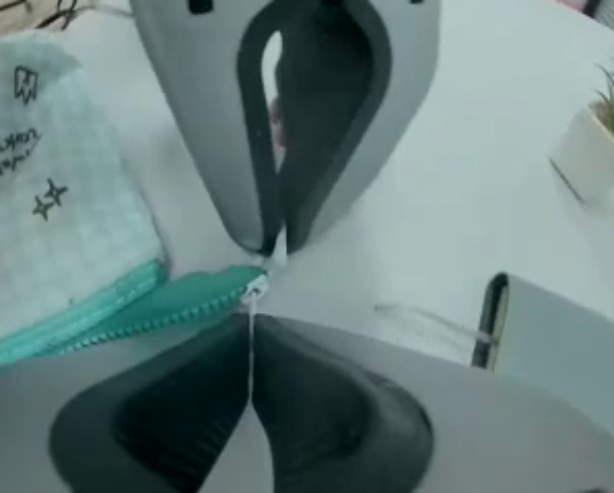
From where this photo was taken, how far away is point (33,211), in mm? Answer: 87 mm
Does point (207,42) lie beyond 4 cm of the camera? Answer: yep
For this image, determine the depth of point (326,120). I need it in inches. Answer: 4.4 in
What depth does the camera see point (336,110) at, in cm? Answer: 10.8 cm
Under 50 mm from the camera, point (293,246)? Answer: nope
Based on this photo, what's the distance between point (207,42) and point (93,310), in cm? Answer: 9.3 cm
